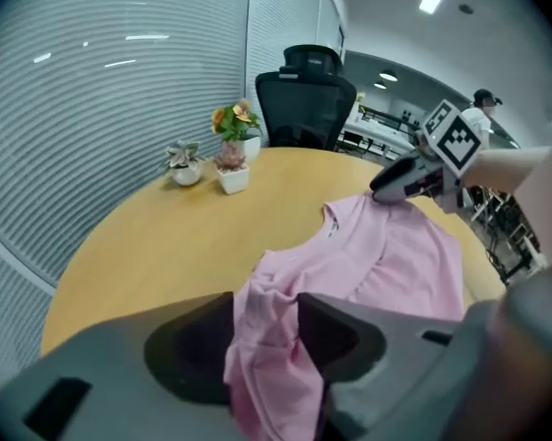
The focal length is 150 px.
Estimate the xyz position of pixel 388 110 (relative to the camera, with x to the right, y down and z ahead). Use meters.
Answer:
(2.783, -2.672, 2.705)

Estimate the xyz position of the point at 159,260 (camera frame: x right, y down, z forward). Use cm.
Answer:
(-14.9, 5.3, 15.9)

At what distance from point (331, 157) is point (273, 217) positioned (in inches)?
14.44

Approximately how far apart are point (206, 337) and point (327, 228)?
19.7cm

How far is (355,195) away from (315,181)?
9.3 centimetres

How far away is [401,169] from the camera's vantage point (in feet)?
0.741

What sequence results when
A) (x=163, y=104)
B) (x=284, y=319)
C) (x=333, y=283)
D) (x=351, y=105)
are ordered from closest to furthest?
1. (x=284, y=319)
2. (x=333, y=283)
3. (x=163, y=104)
4. (x=351, y=105)

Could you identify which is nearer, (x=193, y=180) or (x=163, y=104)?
(x=193, y=180)

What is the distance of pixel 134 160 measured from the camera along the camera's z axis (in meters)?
0.349

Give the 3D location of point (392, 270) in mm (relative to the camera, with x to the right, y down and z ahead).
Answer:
(149, 64, 161)

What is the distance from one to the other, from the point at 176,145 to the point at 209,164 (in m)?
0.119

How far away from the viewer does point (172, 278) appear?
146 millimetres

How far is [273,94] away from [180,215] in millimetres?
742

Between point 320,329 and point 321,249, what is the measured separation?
0.122 metres

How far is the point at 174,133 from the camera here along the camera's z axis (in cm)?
43.7

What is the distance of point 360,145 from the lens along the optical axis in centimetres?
190.8

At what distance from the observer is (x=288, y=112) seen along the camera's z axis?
2.122 feet

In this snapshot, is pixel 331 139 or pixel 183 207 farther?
pixel 331 139

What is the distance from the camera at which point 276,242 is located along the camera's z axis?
0.199 meters

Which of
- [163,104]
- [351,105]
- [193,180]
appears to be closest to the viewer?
[193,180]

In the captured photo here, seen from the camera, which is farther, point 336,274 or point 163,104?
point 163,104

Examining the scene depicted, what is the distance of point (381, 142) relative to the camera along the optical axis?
3.718ft

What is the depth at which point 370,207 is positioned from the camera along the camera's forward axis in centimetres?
25.4
